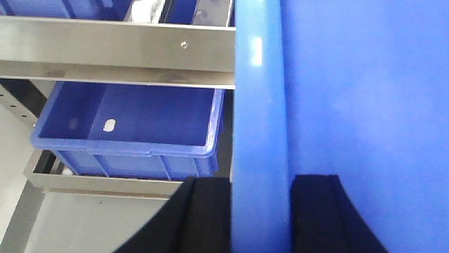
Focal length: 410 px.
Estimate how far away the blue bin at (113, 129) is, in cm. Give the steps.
True span ≈ 37.0 cm
Endpoints: (35, 126), (217, 135)
Apparent span = √((217 - 35)² + (135 - 126)²) = 182 px
Distance from the camera = focal length · true span / apparent span = 410 · 37.0 / 182 = 83.4 cm
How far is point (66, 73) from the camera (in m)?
0.516
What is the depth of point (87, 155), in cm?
84.4
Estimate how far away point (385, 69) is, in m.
0.302
